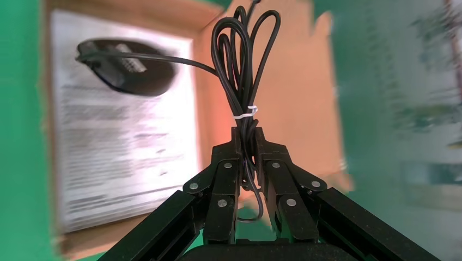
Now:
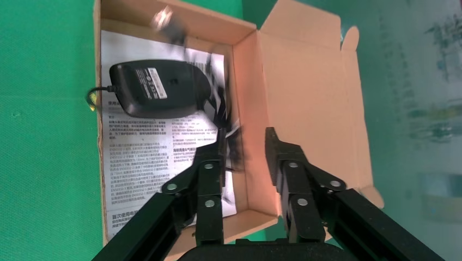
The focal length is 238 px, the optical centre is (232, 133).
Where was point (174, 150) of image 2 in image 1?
[137, 135]
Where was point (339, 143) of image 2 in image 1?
[310, 129]
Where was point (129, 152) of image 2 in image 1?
[87, 136]
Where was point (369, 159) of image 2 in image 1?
[340, 144]
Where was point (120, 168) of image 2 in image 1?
[77, 154]
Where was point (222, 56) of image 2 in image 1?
[188, 40]
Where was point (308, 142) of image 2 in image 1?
[278, 127]
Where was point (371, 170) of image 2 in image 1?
[343, 155]
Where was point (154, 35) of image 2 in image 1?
[113, 15]
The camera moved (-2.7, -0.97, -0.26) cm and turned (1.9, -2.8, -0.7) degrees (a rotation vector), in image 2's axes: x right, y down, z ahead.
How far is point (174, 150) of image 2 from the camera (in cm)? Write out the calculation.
In image 1: (137, 135)
Lens distortion: small
With the camera's turn undone = (137, 135) rotated by (-1.9, 2.8, 0.7) degrees = (150, 142)
Parallax in x = 150 - 174 = -24 px
Pixels from centre = 150 - 232 = -82 px
Depth = (focal length × move right - pixels from centre × move ahead) / parallax = (238 × (-2.7) - (-82) × (-0.26)) / (-24) = (-642.6 - 21.32) / (-24) = -663.92 / (-24) = 27.7 cm
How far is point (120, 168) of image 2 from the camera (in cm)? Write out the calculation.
In image 1: (77, 154)
Lens distortion: small
With the camera's turn undone = (77, 154) rotated by (-1.9, 2.8, 0.7) degrees = (92, 159)
Parallax in x = 92 - 120 = -28 px
Pixels from centre = 92 - 232 = -140 px
Depth = (focal length × move right - pixels from centre × move ahead) / parallax = (238 × (-2.7) - (-140) × (-0.26)) / (-28) = (-642.6 - 36.4) / (-28) = -679 / (-28) = 24.2 cm
